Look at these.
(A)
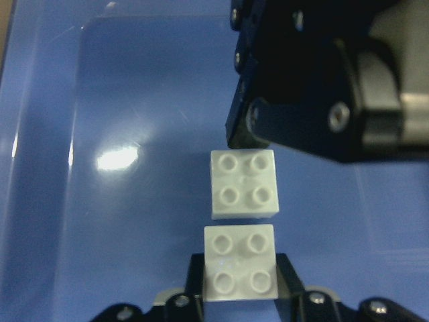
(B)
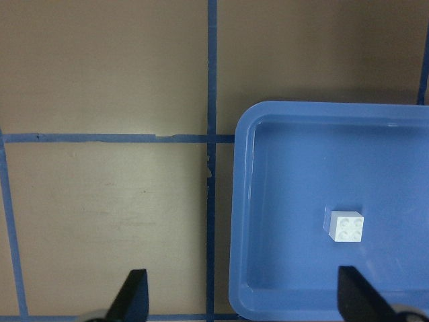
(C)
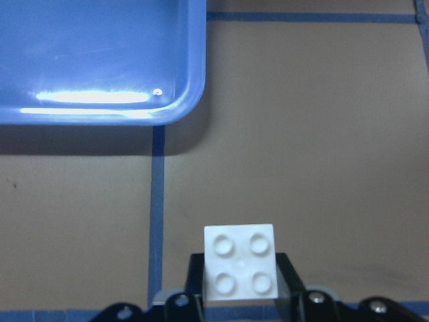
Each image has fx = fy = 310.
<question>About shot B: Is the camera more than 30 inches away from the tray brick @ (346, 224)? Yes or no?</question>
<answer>No</answer>
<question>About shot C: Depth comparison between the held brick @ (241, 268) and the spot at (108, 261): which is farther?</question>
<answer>spot at (108, 261)</answer>
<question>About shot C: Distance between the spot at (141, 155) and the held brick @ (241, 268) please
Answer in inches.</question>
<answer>5.5</answer>
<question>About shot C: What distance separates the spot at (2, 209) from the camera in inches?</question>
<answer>9.3</answer>
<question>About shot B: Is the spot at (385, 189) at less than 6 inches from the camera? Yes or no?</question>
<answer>No</answer>
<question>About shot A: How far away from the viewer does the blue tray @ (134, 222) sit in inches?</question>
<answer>6.5</answer>
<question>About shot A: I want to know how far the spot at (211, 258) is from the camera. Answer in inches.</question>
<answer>5.5</answer>
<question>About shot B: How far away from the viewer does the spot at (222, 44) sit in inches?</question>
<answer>13.4</answer>
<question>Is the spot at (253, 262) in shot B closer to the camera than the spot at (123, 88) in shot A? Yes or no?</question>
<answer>No</answer>
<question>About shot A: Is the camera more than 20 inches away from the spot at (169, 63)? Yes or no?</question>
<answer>No</answer>
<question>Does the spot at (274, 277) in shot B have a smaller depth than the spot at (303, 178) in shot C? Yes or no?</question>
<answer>No</answer>
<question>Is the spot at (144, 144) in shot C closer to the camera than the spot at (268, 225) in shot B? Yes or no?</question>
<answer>Yes</answer>
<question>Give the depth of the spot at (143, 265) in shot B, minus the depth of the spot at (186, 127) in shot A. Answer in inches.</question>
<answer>8.3</answer>
